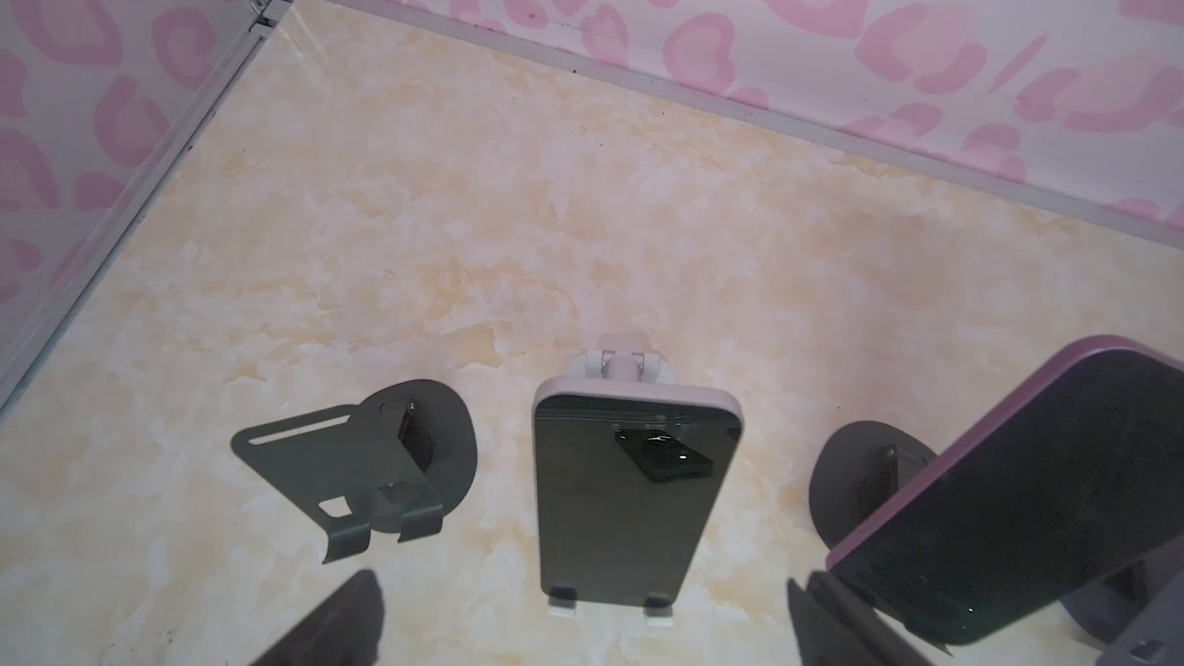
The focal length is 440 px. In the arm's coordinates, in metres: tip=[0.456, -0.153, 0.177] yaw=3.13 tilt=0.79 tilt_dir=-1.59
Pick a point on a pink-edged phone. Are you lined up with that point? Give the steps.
Pink-edged phone: at (632, 498)
Going straight down, the gripper lands at: (580, 552)
Offset right in the picture: about 0.020 m
Offset up in the picture: about 0.020 m
Picture right, in the arm's axes = (cos(yaw), sin(yaw)) = (cos(3.13), sin(3.13)) = (-1.000, 0.012)
Picture up, in the arm's axes = (-sin(yaw), cos(yaw)) = (-0.012, -1.000)
Move = offset right * picture right + offset up * picture up = 0.020 * (-1.000, 0.012) + 0.020 * (-0.012, -1.000) = (-0.020, -0.020) m
Target = tip + move = (0.456, -0.153) + (-0.020, -0.020) = (0.436, -0.173) m
Distance to move = sqrt((-0.020)^2 + (-0.020)^2) = 0.028 m
Lined up (within 0.02 m)? 0.028 >= 0.02, so no
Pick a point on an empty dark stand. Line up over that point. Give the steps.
Empty dark stand: at (365, 478)
Going straight down, the gripper lands at: (580, 552)
Offset right in the picture: about -0.097 m
Offset up in the picture: about 0.029 m
Picture right, in the arm's axes = (cos(yaw), sin(yaw)) = (cos(3.13), sin(3.13)) = (-1.000, 0.012)
Picture up, in the arm's axes = (-sin(yaw), cos(yaw)) = (-0.012, -1.000)
Move = offset right * picture right + offset up * picture up = -0.097 * (-1.000, 0.012) + 0.029 * (-0.012, -1.000) = (0.097, -0.030) m
Target = tip + move = (0.456, -0.153) + (0.097, -0.030) = (0.553, -0.183) m
Distance to move = sqrt(0.097^2 + (-0.030)^2) = 0.102 m
Lined up to begin with (within 0.02 m)? 0.102 >= 0.02, so no
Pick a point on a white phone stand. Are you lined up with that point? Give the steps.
White phone stand: at (622, 362)
Going straight down, the gripper lands at: (580, 552)
Offset right in the picture: about 0.025 m
Offset up in the picture: about 0.090 m
Picture right, in the arm's axes = (cos(yaw), sin(yaw)) = (cos(3.13), sin(3.13)) = (-1.000, 0.012)
Picture up, in the arm's axes = (-sin(yaw), cos(yaw)) = (-0.012, -1.000)
Move = offset right * picture right + offset up * picture up = 0.025 * (-1.000, 0.012) + 0.090 * (-0.012, -1.000) = (-0.026, -0.090) m
Target = tip + move = (0.456, -0.153) + (-0.026, -0.090) = (0.430, -0.243) m
Distance to move = sqrt((-0.026)^2 + (-0.090)^2) = 0.094 m
Lined up (within 0.02 m)? 0.094 >= 0.02, so no
